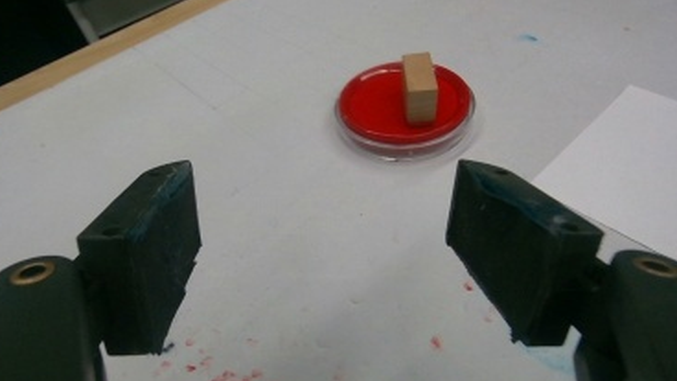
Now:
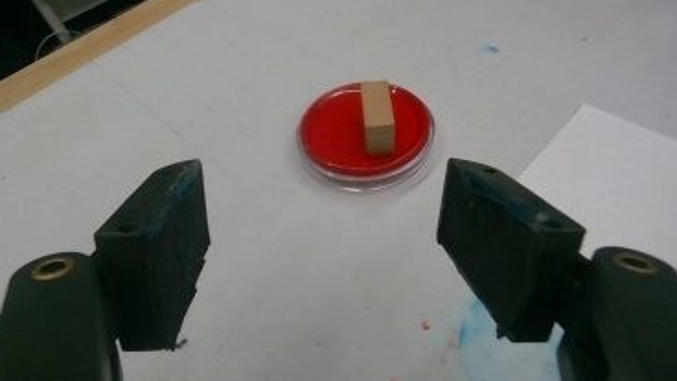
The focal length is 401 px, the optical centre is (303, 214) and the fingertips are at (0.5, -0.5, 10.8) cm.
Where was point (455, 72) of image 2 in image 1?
[494, 57]
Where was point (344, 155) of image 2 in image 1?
[384, 126]
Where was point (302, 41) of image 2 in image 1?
[340, 27]
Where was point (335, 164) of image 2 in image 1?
[375, 133]
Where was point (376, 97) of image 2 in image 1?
[419, 67]
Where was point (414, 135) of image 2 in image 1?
[455, 109]
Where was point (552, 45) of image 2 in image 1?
[593, 34]
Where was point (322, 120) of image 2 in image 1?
[362, 94]
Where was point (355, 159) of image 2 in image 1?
[395, 129]
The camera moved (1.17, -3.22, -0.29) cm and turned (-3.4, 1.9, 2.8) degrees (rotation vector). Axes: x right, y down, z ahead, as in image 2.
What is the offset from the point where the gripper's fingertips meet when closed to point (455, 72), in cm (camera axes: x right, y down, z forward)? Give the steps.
In image 1: (494, 57)
Lens distortion: small
Corrected for the turn = (494, 57) rotated by (3.4, -1.9, -2.8) degrees = (474, 22)
Parallax in y = 22 − 72 = -50 px
Pixels from centre = 22 − 214 = -192 px
Depth = (focal length × move down − pixels from centre × move ahead) ÷ parallax = (401 × (-3.22) − (-192) × (-0.29)) ÷ (-50) = (-1291.22 − 55.68) ÷ (-50) = -1346.9 ÷ (-50) = 26.9 cm
Right of the camera = (x − centre x) × depth ÷ focal length = (455 − 303) × 26.9 ÷ 401 = 10.2 cm
Down from the camera = (y − centre y) × depth ÷ focal length = (72 − 214) × 26.9 ÷ 401 = -9.5 cm
From the fingertips = (right, down, depth) − fingertips = (10.2, -9.5, 26.9) − (0.5, -0.5, 10.8) = (9.7, -9.0, 16.1) cm
If I closed now, would that point be between the fingertips? no
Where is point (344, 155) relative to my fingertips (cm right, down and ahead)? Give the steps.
In image 1: (384, 126)
Lens distortion: small
Corrected for the turn = (384, 126) rotated by (3.4, -1.9, -2.8) degrees = (366, 98)
Parallax in y = 98 − 155 = -57 px
Pixels from centre = 98 − 214 = -116 px
Depth = (focal length × move down − pixels from centre × move ahead) ÷ parallax = (401 × (-3.22) − (-116) × (-0.29)) ÷ (-57) = (-1291.22 − 33.64) ÷ (-57) = -1324.86 ÷ (-57) = 23.2 cm
Right of the camera = (x − centre x) × depth ÷ focal length = (344 − 303) × 23.2 ÷ 401 = 2.4 cm
Down from the camera = (y − centre y) × depth ÷ focal length = (155 − 214) × 23.2 ÷ 401 = -3.4 cm
From the fingertips = (right, down, depth) − fingertips = (2.4, -3.4, 23.2) − (0.5, -0.5, 10.8) = (1.9, -2.9, 12.4) cm
If I closed now, would that point be between the fingertips? no
